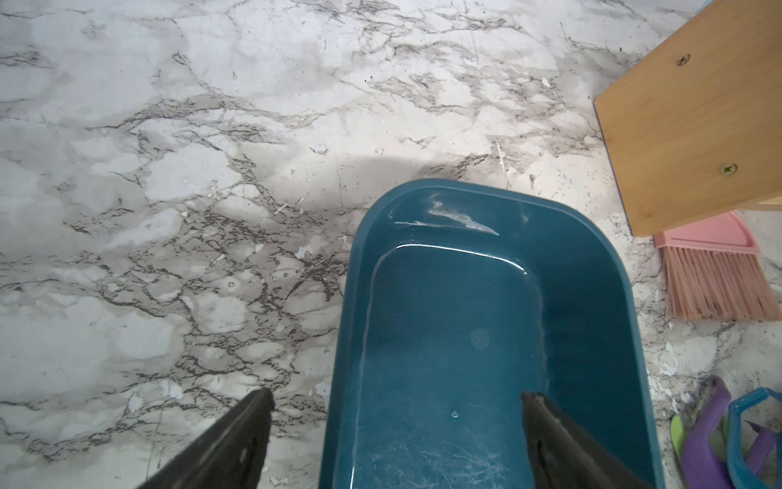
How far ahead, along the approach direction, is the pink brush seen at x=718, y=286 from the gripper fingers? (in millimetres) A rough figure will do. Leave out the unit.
149
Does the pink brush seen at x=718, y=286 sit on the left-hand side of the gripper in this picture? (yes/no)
No
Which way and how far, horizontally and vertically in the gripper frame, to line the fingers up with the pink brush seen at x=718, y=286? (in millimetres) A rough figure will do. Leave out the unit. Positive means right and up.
(299, -54)
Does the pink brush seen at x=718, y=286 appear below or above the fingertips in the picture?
Above
